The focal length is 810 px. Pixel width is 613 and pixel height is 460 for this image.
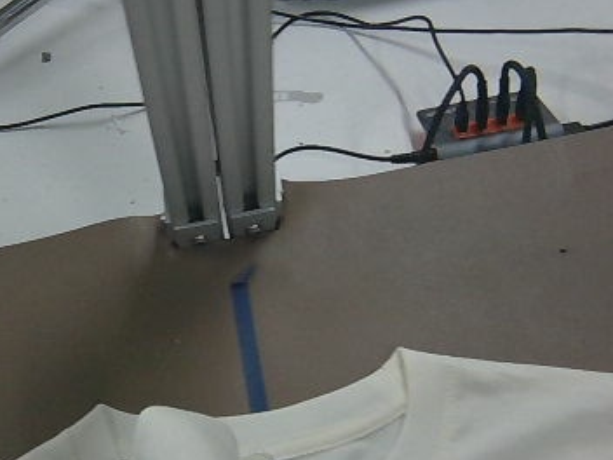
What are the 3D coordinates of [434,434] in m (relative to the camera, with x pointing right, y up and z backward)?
(0.065, -0.105, -0.422)

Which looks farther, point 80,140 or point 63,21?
point 63,21

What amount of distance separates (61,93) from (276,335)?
362 millimetres

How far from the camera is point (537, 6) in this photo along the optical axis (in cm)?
73.9

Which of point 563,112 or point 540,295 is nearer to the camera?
point 540,295

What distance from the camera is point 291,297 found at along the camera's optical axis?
1.529 ft

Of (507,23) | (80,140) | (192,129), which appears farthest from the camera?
(507,23)

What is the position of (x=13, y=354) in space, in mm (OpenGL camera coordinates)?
(-168, -71, -446)

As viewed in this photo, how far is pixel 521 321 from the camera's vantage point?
1.503ft

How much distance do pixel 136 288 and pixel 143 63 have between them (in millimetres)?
160

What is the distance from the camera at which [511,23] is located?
28.65 inches

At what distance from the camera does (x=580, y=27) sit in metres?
0.723

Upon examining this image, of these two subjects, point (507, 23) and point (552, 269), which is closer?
point (552, 269)

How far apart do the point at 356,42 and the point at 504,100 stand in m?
0.160

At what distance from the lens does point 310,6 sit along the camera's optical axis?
29.35 inches

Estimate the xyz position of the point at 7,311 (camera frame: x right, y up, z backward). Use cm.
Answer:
(-17.6, -4.8, -46.1)

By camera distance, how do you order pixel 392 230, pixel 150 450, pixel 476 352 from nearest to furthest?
pixel 150 450
pixel 476 352
pixel 392 230

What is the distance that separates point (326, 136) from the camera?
2.179 feet

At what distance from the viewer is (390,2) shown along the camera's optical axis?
29.37 inches

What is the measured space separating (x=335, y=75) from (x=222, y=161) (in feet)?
0.983

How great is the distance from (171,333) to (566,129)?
34.3cm

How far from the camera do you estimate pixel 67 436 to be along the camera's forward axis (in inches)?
16.48

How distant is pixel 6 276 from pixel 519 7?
1.638 ft
